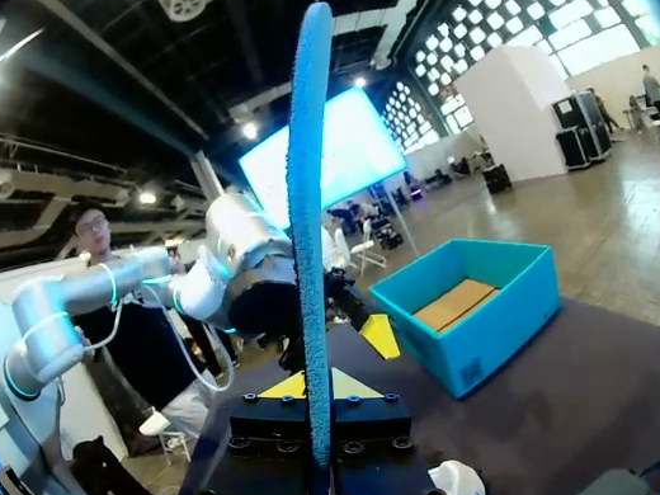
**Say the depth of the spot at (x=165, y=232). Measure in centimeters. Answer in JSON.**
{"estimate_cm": 637}

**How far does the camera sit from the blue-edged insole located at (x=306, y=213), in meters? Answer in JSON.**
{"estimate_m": 0.06}

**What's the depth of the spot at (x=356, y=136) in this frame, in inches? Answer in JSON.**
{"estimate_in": 63}

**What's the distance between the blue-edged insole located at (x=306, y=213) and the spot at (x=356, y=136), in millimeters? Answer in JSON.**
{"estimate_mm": 1709}

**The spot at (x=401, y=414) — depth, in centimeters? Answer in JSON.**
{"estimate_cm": 7}

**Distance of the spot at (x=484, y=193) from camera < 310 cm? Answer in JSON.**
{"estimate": false}

